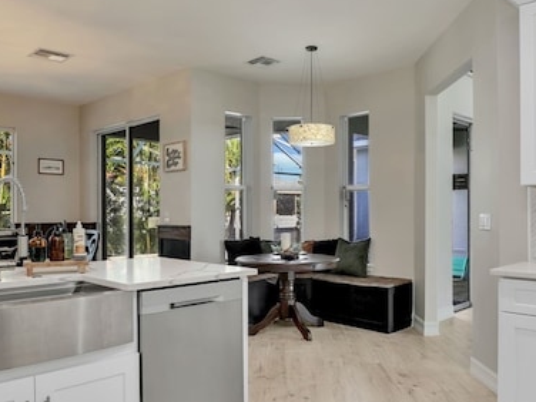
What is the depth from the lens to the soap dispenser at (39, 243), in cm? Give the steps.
Edges: (37, 229), (38, 262)
Actual span parallel to the image plane ≈ 17.1 cm
Apparent span = √((38 - 37)² + (262 - 229)²) = 33 px
Focal length ≈ 510 px
Depth = focal length · actual span / apparent span = 510 · 17.1 / 33 = 264.3 cm
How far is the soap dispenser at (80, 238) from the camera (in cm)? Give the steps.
Edges: (79, 221), (80, 260)
Actual span parallel to the image plane ≈ 20.6 cm
Apparent span = √((80 - 79)² + (260 - 221)²) = 39 px
Depth = focal length · actual span / apparent span = 510 · 20.6 / 39 = 269.4 cm
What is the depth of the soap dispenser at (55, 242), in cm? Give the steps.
Edges: (57, 224), (57, 261)
Actual span parallel to the image plane ≈ 19.6 cm
Apparent span = 261 - 224 = 37 px
Depth = focal length · actual span / apparent span = 510 · 19.6 / 37 = 270.2 cm
